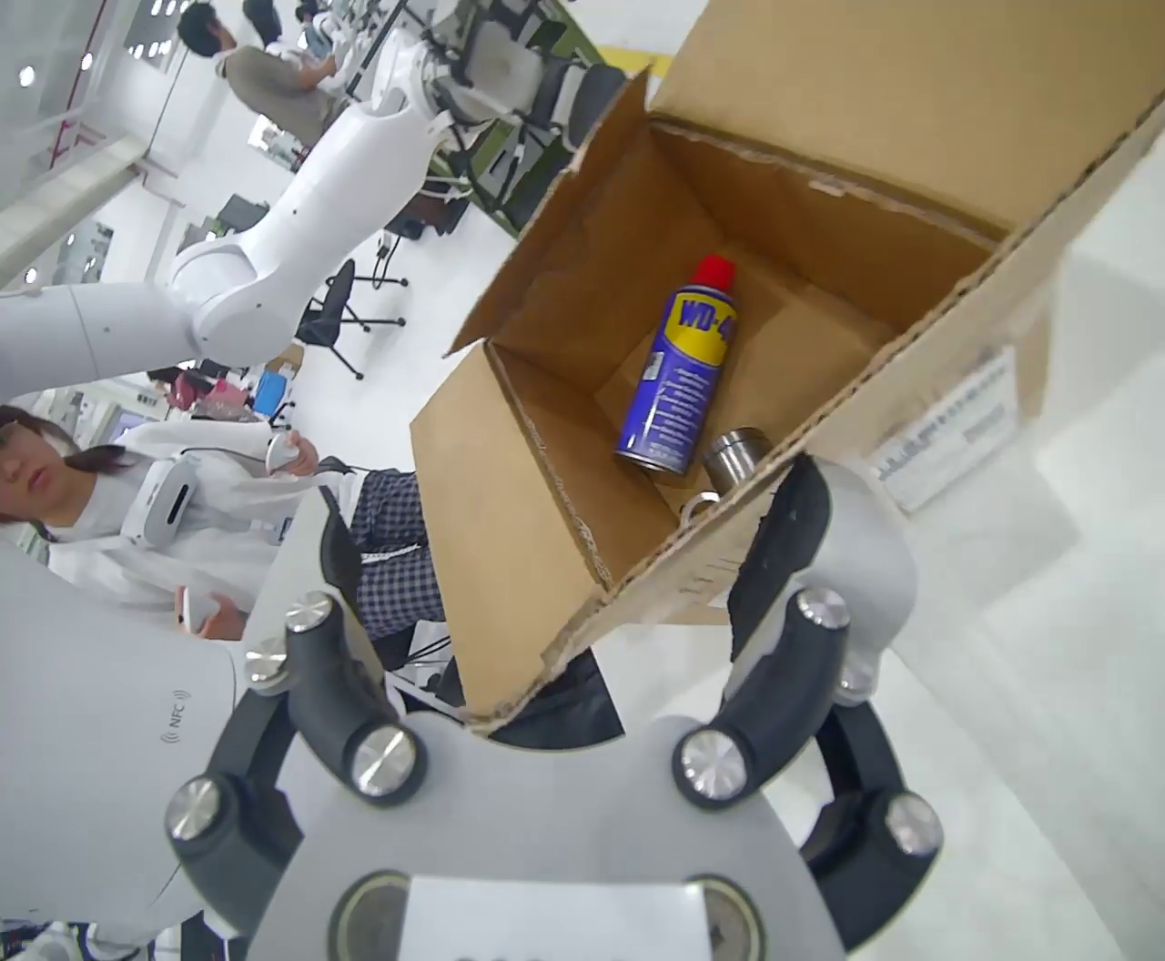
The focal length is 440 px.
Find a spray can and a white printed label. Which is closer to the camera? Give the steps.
Spray can: at (677, 385), depth ≈ 36.8 cm
White printed label: at (455, 919), depth ≈ 4.3 cm
Depths: 4.3 < 36.8
Closer to the camera: white printed label
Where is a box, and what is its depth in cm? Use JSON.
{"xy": [896, 175], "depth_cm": 17.4}
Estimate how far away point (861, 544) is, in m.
0.08
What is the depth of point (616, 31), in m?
2.10
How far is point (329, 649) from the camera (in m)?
0.07
